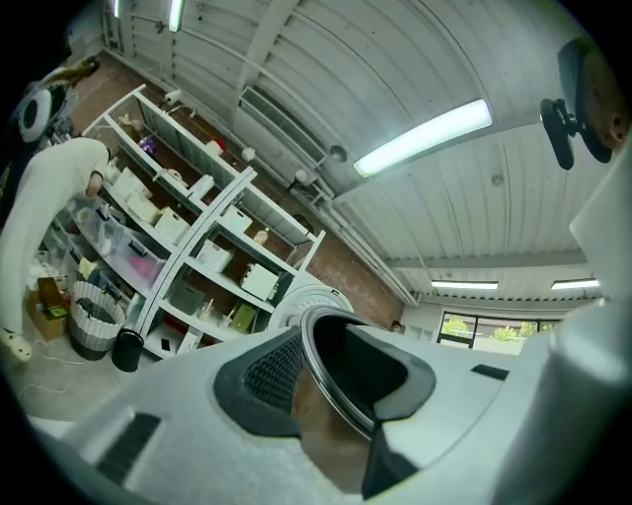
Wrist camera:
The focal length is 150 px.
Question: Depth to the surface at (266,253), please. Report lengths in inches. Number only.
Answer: 50.8

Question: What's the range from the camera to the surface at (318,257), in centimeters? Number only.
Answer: 235.9

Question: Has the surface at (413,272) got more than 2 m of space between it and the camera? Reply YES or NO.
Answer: YES

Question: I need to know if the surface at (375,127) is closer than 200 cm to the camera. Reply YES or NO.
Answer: YES

